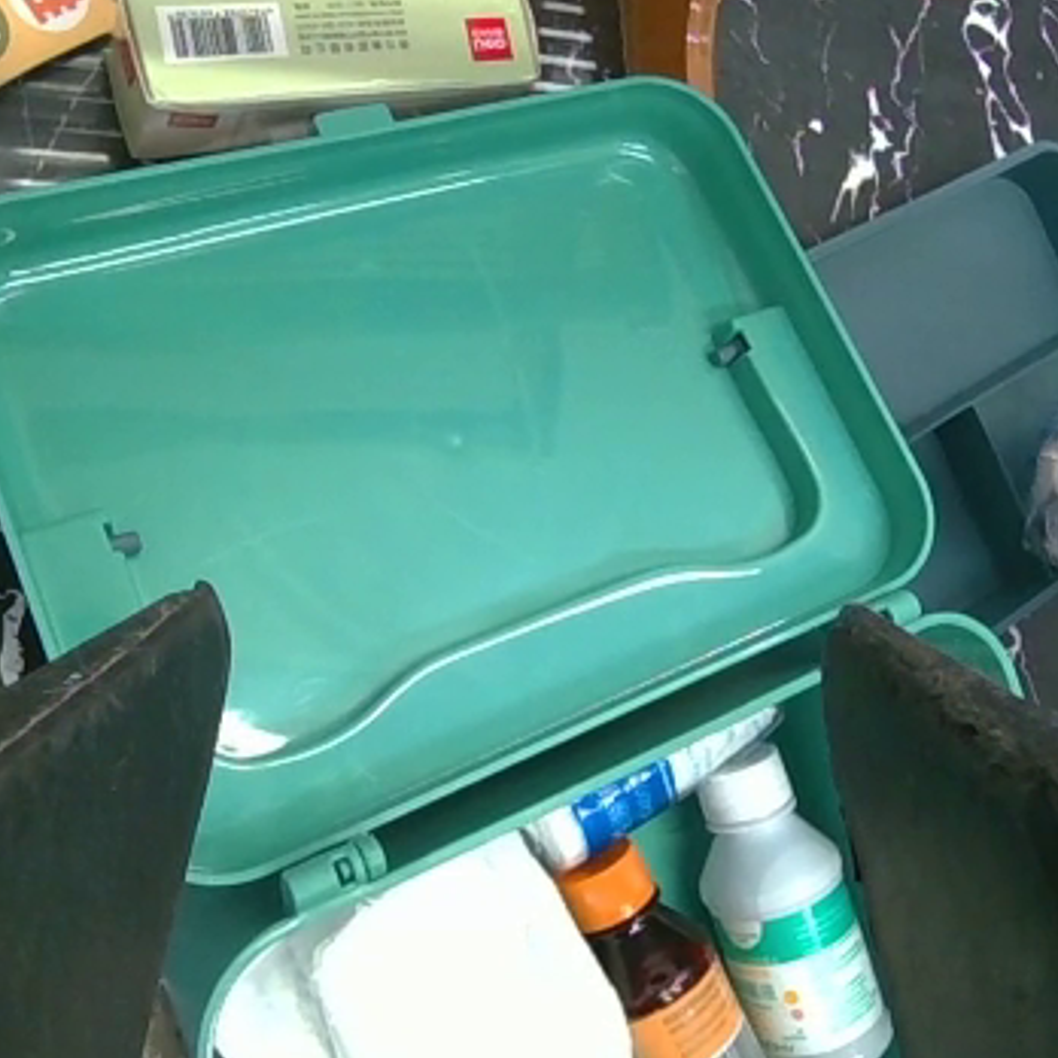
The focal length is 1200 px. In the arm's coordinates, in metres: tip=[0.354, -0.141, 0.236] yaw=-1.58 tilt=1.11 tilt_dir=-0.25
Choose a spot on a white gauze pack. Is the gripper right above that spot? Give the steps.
White gauze pack: pixel (433, 1016)
Going straight down, the gripper lands at: (278, 654)
Error right in the image ≈ 0.047 m
Error up in the image ≈ -0.086 m
Image right, in the arm's axes = (cos(yaw), sin(yaw)) = (cos(-1.58), sin(-1.58)) = (-0.009, -1.000)
Image up, in the arm's axes = (-sin(yaw), cos(yaw)) = (1.000, -0.009)
Move = error right * image right + error up * image up = 0.047 * (-0.009, -1.000) + (-0.086) * (1.000, -0.009) = (-0.086, -0.046) m
Goal = tip + move = (0.354, -0.141) + (-0.086, -0.046) = (0.268, -0.187) m
Length of the move = sqrt((-0.086)^2 + (-0.046)^2) = 0.098 m
Lined up (within 0.02 m)? 0.098 >= 0.02, so no
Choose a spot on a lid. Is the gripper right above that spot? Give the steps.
Lid: pixel (387, 396)
Going straight down, the gripper lands at: (278, 654)
Error right in the image ≈ 0.026 m
Error up in the image ≈ 0.064 m
Image right, in the arm's axes = (cos(yaw), sin(yaw)) = (cos(-1.58), sin(-1.58)) = (-0.009, -1.000)
Image up, in the arm's axes = (-sin(yaw), cos(yaw)) = (1.000, -0.009)
Move = error right * image right + error up * image up = 0.026 * (-0.009, -1.000) + 0.064 * (1.000, -0.009) = (0.064, -0.027) m
Goal = tip + move = (0.354, -0.141) + (0.064, -0.027) = (0.418, -0.168) m
Length of the move = sqrt(0.064^2 + (-0.027)^2) = 0.069 m
Lined up (within 0.02 m)? 0.069 >= 0.02, so no
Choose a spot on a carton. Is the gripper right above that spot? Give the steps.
Carton: pixel (326, 38)
Going straight down, the gripper lands at: (278, 654)
Error right in the image ≈ 0.010 m
Error up in the image ≈ 0.166 m
Image right, in the arm's axes = (cos(yaw), sin(yaw)) = (cos(-1.58), sin(-1.58)) = (-0.009, -1.000)
Image up, in the arm's axes = (-sin(yaw), cos(yaw)) = (1.000, -0.009)
Move = error right * image right + error up * image up = 0.010 * (-0.009, -1.000) + 0.166 * (1.000, -0.009) = (0.166, -0.011) m
Goal = tip + move = (0.354, -0.141) + (0.166, -0.011) = (0.520, -0.152) m
Length of the move = sqrt(0.166^2 + (-0.011)^2) = 0.166 m
Lined up (within 0.02 m)? 0.166 >= 0.02, so no
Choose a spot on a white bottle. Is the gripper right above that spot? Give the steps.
White bottle: pixel (791, 931)
Going straight down, the gripper lands at: (278, 654)
Error right in the image ≈ 0.169 m
Error up in the image ≈ -0.077 m
Image right, in the arm's axes = (cos(yaw), sin(yaw)) = (cos(-1.58), sin(-1.58)) = (-0.009, -1.000)
Image up, in the arm's axes = (-sin(yaw), cos(yaw)) = (1.000, -0.009)
Move = error right * image right + error up * image up = 0.169 * (-0.009, -1.000) + (-0.077) * (1.000, -0.009) = (-0.079, -0.168) m
Goal = tip + move = (0.354, -0.141) + (-0.079, -0.168) = (0.275, -0.309) m
Length of the move = sqrt((-0.079)^2 + (-0.168)^2) = 0.186 m
Lined up (within 0.02 m)? 0.186 >= 0.02, so no
